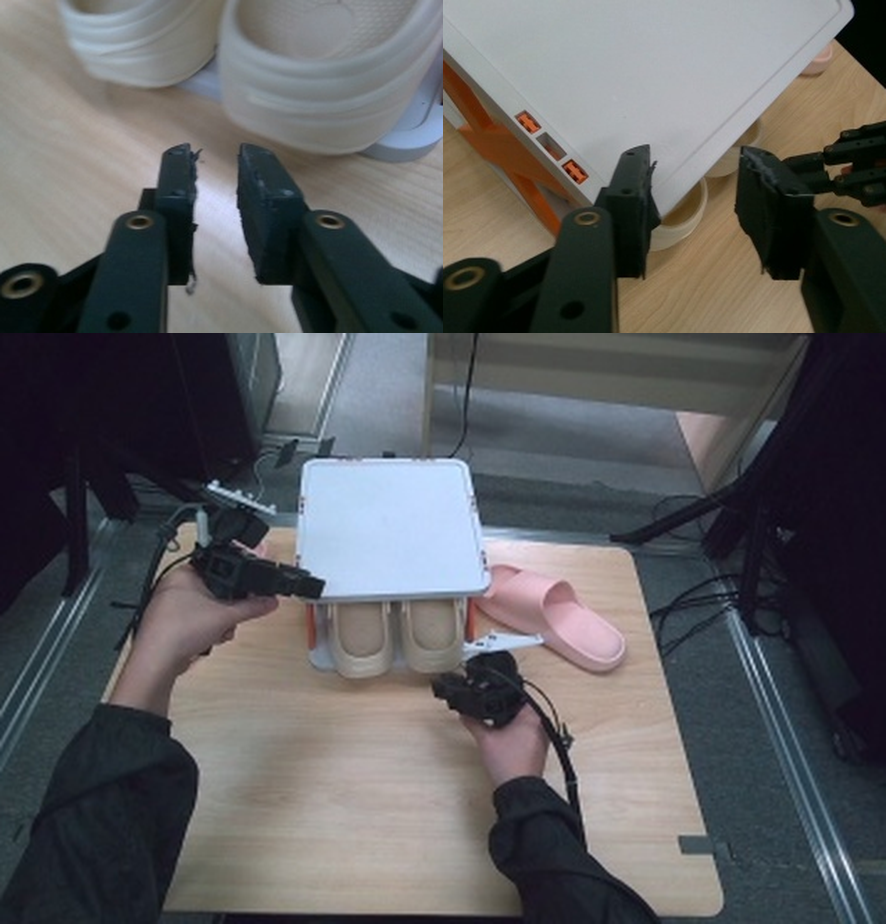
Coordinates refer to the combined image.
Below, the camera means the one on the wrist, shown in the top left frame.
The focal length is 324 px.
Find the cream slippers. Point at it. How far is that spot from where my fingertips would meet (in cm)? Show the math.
Where the fingertips would meet: pixel (215, 173), depth ≈ 11.2 cm
Cream slippers: pixel (262, 58), depth ≈ 11.5 cm
Forward = object depth - fingertip depth = 11.5 - 11.2 = 0.3 cm
Right of the fingertips ≈ 1.7 cm
Down from the fingertips ≈ -4.1 cm
Total distance = √(forward² + right² + down²) = √(0.3² + 1.7² + (-4.1)²) = 4.4 cm
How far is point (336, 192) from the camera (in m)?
0.151
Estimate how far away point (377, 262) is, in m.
0.059
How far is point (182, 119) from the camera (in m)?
0.192
